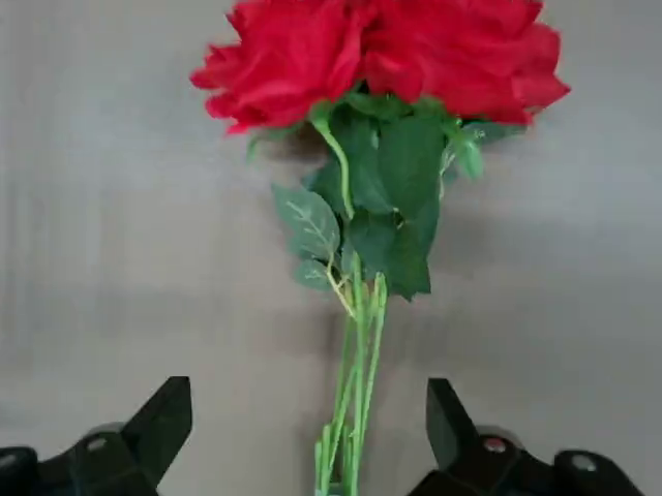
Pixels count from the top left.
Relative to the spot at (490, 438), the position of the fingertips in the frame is higher.
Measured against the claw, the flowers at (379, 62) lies right.
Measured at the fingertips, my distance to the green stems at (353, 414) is 17 cm.
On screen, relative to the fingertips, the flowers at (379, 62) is higher.
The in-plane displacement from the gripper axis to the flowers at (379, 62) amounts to 3 cm right and 13 cm up.
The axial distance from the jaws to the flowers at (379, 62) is 4 cm.
